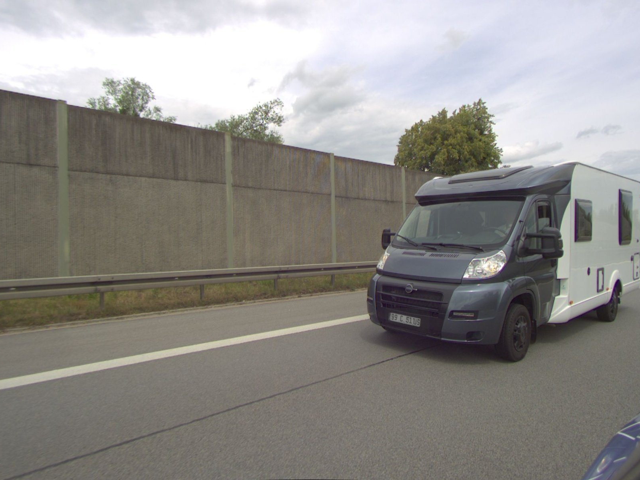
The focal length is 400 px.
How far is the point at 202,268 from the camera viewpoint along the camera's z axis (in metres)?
8.76

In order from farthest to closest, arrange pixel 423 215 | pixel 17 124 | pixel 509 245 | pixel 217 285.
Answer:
1. pixel 217 285
2. pixel 17 124
3. pixel 423 215
4. pixel 509 245

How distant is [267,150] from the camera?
39.2ft

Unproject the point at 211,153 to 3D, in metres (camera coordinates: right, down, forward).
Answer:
(-2.95, -2.27, 10.73)

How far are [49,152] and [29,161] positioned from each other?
1.37 ft

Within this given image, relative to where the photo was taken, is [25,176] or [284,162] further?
[284,162]

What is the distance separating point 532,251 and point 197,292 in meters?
6.80

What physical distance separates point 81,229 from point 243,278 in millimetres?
3706

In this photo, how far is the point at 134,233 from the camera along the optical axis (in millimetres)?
9351

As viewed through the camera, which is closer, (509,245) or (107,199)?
(509,245)

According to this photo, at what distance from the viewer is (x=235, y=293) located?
9134mm

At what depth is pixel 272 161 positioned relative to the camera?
12027mm

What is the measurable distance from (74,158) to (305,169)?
258 inches

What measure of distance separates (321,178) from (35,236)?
8.18 meters

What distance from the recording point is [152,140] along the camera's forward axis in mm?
9690

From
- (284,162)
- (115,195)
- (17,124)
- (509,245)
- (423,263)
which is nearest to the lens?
(509,245)

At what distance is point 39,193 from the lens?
813cm

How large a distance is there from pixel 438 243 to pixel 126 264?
7.17 m

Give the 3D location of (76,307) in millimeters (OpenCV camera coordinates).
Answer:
(-4465, 1184, 7183)

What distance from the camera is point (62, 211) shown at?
838cm

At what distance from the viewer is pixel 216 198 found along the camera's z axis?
1079cm

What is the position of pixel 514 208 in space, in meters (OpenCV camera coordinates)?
(2.98, -0.47, 6.16)

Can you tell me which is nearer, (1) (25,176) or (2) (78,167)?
(1) (25,176)
